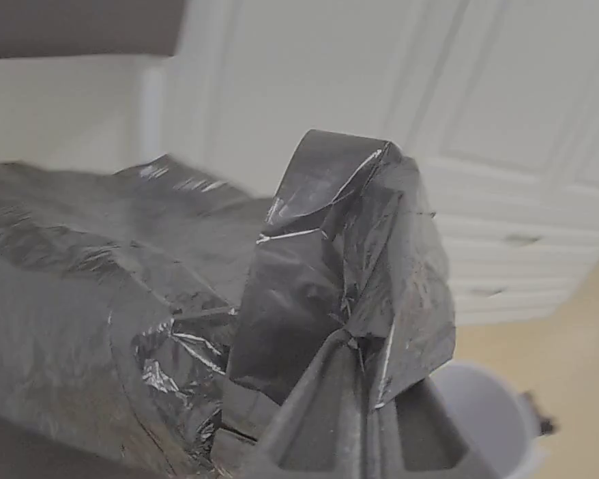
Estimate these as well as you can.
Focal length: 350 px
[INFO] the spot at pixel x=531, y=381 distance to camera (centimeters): 84.7
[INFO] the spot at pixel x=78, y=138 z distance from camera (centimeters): 53.5
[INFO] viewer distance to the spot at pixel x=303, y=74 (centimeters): 49.1
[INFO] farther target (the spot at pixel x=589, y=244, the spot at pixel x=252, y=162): spot at pixel x=589, y=244
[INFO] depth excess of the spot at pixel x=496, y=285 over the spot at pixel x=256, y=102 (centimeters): 36.2
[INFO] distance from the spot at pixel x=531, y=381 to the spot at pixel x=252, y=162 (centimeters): 92.7
